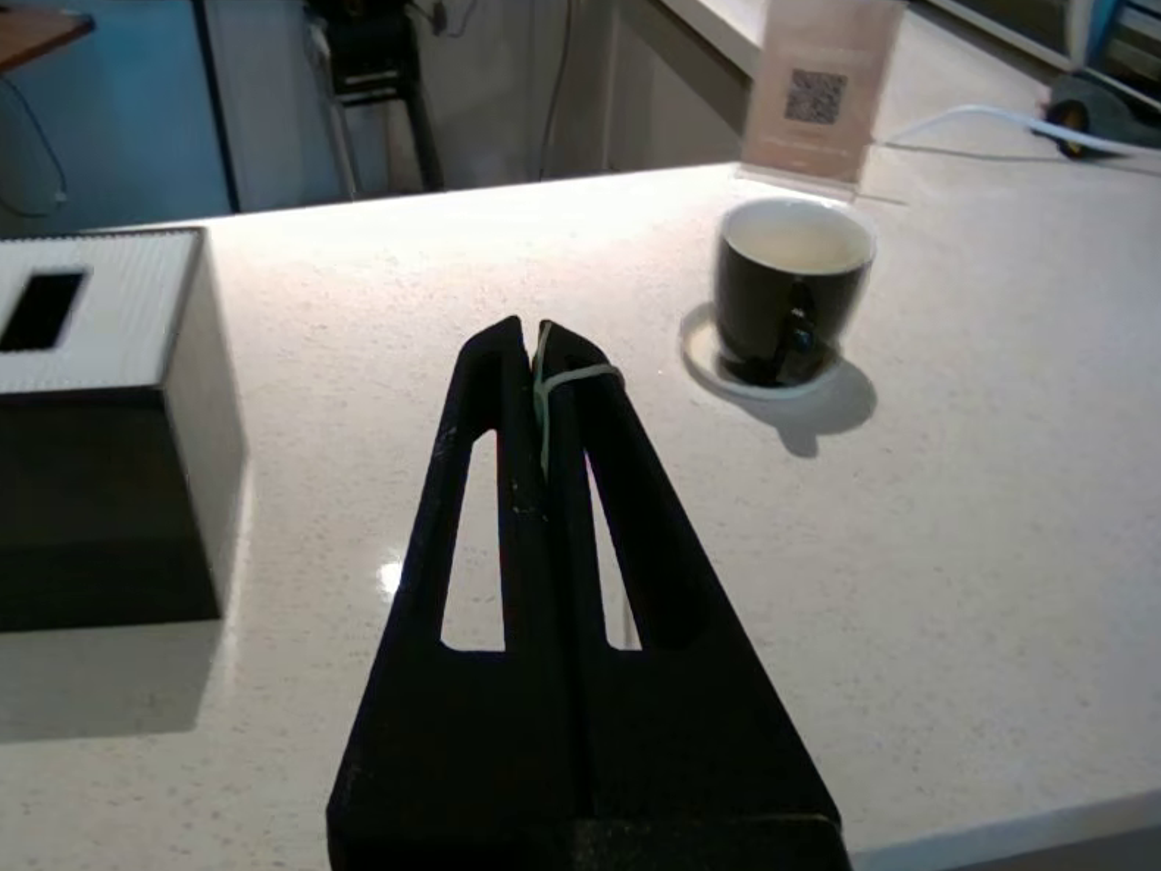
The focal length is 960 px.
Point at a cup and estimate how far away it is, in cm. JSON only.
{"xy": [792, 288], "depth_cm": 54.6}
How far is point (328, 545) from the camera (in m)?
0.51
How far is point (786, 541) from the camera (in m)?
0.51
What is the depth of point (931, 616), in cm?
47.2
